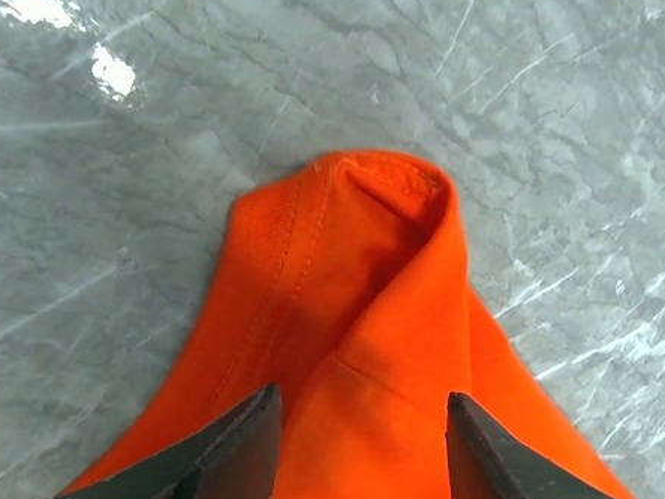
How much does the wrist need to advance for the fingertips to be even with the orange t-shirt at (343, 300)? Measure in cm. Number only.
5.2
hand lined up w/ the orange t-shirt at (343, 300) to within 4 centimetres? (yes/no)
Yes
